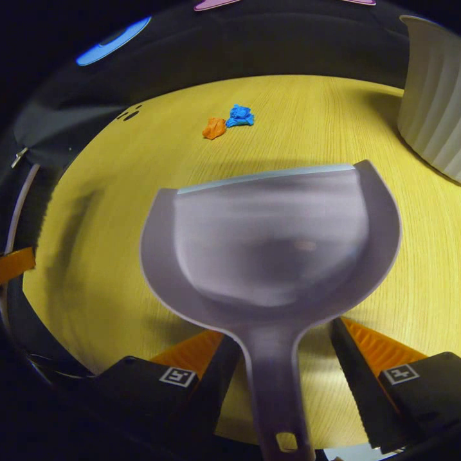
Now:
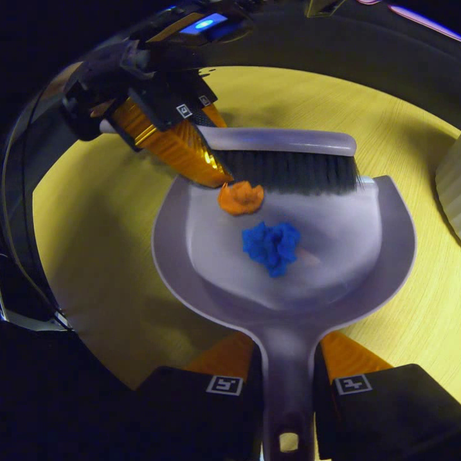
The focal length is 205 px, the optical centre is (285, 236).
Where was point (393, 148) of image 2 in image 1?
[352, 120]
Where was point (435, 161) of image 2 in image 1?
[393, 120]
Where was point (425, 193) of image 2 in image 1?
[399, 148]
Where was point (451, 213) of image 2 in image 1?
[429, 158]
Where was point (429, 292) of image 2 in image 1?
[449, 226]
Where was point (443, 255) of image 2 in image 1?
[442, 193]
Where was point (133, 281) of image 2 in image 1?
[176, 332]
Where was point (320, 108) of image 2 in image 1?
[269, 106]
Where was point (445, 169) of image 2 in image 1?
[406, 124]
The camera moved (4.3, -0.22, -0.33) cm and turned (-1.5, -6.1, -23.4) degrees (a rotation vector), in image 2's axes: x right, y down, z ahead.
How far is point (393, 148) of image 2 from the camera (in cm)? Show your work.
Match in image 1: (352, 120)
Lens distortion: too large to triangulate
Depth by eye ≈ 21.7 cm
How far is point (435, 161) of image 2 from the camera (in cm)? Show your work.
Match in image 1: (393, 120)
Lens distortion: too large to triangulate
Depth by eye ≈ 21.1 cm
